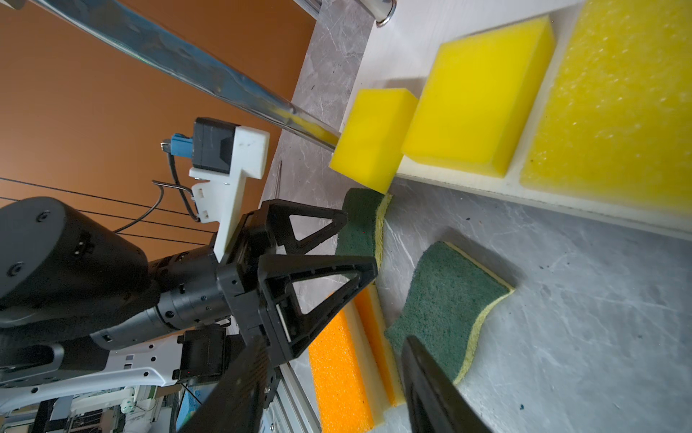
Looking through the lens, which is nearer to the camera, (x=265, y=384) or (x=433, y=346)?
(x=265, y=384)

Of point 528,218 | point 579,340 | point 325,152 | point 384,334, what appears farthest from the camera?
point 325,152

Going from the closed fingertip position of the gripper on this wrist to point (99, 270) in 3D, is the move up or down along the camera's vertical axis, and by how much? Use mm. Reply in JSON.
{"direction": "up", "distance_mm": 19}

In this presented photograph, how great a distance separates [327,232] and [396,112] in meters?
0.133

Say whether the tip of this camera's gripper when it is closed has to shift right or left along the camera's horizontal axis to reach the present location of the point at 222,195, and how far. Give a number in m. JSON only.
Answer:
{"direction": "left", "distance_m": 0.082}

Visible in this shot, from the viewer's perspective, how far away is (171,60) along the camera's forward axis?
0.194 metres

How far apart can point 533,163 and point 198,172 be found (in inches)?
7.93

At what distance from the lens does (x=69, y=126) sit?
0.507 metres

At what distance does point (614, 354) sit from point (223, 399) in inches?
8.85

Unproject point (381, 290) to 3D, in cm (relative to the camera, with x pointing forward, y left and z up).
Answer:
(30.0, -5.3, -9.3)

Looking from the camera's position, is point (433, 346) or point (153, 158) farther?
point (153, 158)

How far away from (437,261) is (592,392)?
120 mm

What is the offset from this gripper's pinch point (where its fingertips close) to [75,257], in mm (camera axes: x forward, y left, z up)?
(29, 133, 27)

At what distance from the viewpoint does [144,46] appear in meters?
0.185

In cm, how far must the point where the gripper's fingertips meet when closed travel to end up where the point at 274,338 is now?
7.2

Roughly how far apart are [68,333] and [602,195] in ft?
0.936

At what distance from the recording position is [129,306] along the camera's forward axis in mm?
156

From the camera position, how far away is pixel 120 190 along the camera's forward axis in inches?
22.58

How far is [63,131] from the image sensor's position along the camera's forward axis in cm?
50.5

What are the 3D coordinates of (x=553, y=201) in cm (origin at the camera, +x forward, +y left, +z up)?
(13.9, -12.3, 0.4)

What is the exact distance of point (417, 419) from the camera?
0.264 feet

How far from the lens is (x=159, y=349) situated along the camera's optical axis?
14.87 inches

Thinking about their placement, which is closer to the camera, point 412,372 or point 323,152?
point 412,372

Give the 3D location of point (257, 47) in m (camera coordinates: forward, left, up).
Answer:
(0.636, 0.212, 0.397)

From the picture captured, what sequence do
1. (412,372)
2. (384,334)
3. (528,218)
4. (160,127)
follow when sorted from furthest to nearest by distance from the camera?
(160,127), (384,334), (528,218), (412,372)

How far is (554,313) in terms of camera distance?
0.579 feet

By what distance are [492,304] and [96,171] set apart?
0.768 m
